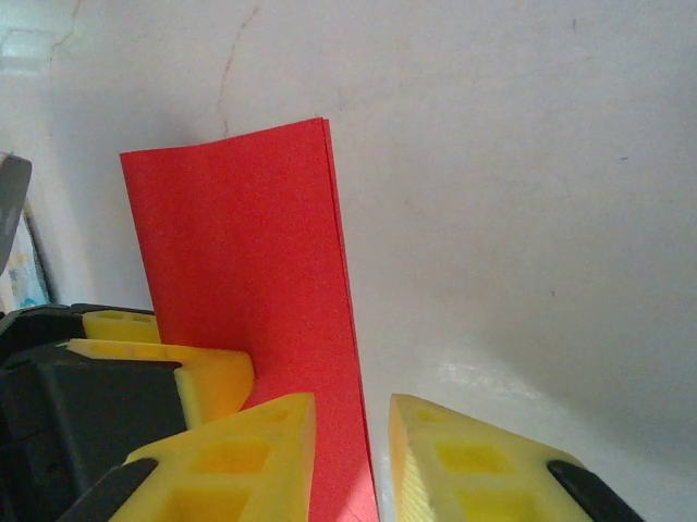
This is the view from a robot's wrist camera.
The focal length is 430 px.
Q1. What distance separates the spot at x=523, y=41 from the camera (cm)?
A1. 7.8

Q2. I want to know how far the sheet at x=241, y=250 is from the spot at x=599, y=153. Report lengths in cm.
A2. 11.5

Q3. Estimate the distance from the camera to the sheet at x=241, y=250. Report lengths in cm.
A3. 15.3

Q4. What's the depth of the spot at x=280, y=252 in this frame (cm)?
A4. 14.1

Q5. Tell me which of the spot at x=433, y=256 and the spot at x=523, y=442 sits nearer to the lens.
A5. spot at x=523, y=442

